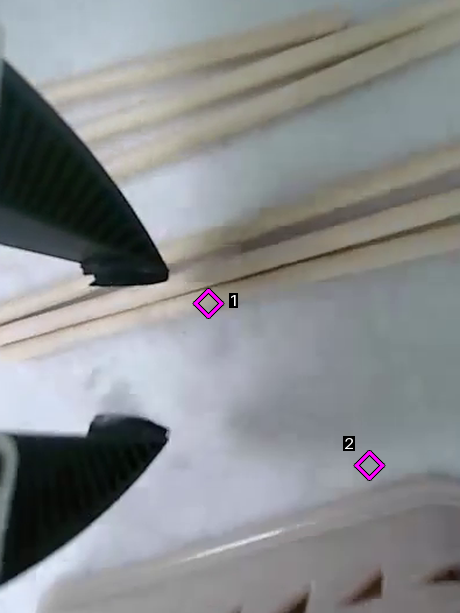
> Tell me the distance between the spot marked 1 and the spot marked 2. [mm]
73 mm.
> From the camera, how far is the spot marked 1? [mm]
169 mm.
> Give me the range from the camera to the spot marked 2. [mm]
170 mm.
